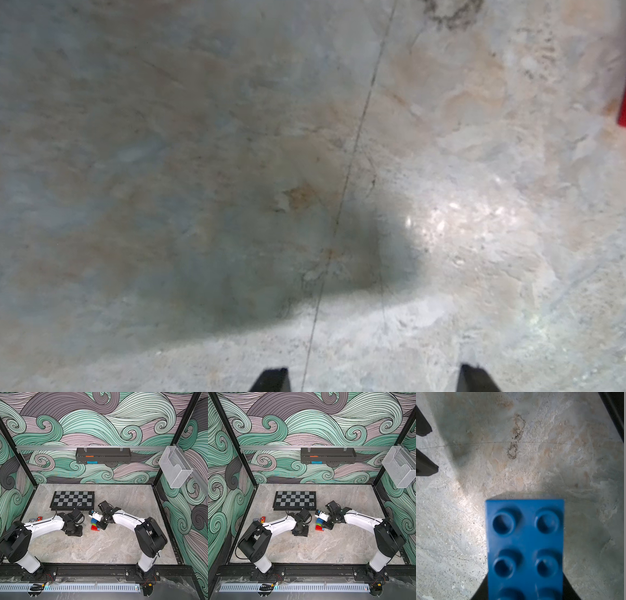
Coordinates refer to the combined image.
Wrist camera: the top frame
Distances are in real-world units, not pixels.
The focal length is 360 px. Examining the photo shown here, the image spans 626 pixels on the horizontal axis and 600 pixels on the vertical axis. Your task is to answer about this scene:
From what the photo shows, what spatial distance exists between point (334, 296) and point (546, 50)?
3.51 inches

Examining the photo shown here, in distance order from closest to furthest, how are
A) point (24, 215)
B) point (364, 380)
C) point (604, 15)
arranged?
point (604, 15) → point (24, 215) → point (364, 380)

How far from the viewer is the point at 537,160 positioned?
9.8cm

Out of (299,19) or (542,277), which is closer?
(299,19)

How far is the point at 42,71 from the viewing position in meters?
0.092

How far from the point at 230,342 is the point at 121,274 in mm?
35

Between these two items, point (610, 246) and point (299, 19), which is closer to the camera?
point (299, 19)

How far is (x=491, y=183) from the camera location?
10.1 cm

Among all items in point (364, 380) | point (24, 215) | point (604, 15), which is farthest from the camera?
point (364, 380)

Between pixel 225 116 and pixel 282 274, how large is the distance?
0.045 metres

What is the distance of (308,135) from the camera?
0.316ft

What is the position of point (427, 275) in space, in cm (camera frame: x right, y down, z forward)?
(3.6, 2.3, 11.1)

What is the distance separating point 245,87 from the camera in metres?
0.092

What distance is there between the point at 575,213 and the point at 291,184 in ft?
0.291

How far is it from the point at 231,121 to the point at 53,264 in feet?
0.194

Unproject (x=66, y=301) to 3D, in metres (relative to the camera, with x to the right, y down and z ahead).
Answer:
(-0.065, 0.026, 0.113)

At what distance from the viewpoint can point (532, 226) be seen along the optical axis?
10.5 centimetres

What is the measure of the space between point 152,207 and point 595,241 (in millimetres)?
135

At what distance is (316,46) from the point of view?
8.8cm

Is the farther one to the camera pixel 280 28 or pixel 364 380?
pixel 364 380

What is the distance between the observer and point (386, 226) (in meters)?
0.105

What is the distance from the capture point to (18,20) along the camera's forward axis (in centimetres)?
8.8

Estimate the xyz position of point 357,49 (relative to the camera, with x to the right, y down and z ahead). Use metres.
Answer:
(0.012, -0.034, 0.088)
